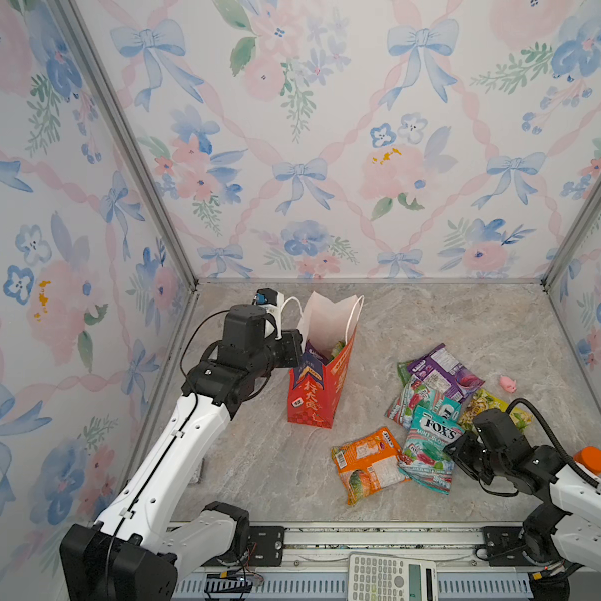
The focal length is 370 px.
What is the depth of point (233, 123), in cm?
89.3
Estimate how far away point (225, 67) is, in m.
0.801
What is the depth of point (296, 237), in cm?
114.0
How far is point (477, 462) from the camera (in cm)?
73.7
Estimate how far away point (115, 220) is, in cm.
87.8
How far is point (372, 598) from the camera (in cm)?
69.1
